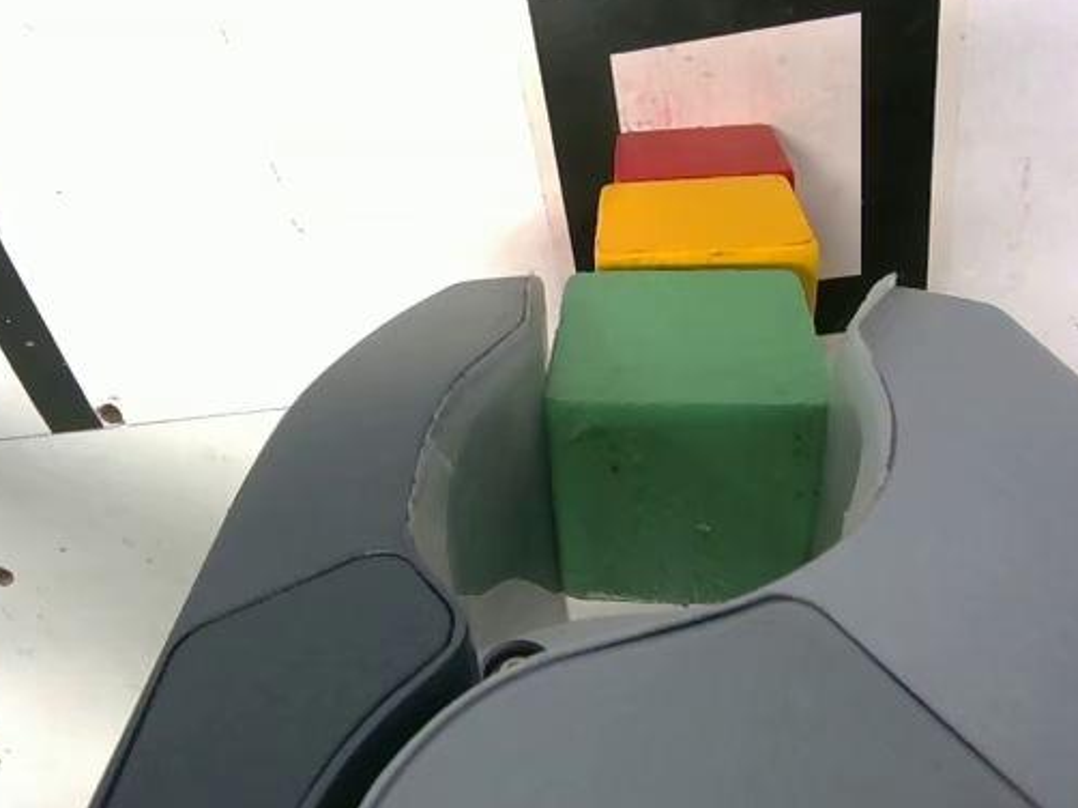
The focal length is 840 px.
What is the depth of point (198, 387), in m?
0.273
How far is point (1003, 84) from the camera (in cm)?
20.8
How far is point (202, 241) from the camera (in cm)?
24.6
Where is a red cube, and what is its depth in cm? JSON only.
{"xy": [692, 153], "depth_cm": 19.8}
